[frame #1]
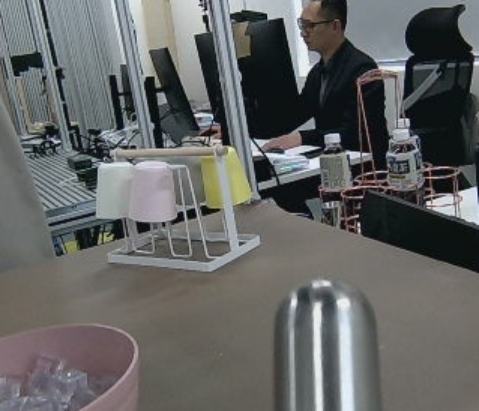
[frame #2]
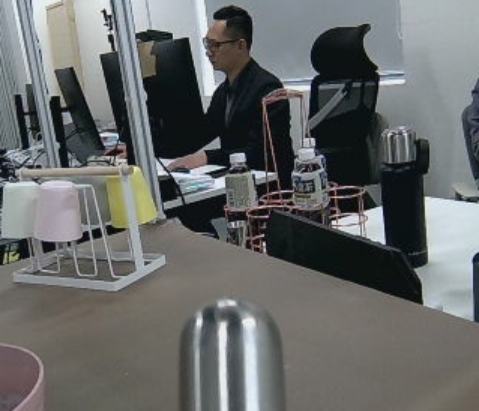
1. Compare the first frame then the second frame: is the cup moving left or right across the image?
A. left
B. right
A
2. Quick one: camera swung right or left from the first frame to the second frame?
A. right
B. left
A
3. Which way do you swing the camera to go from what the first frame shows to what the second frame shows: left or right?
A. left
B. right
B
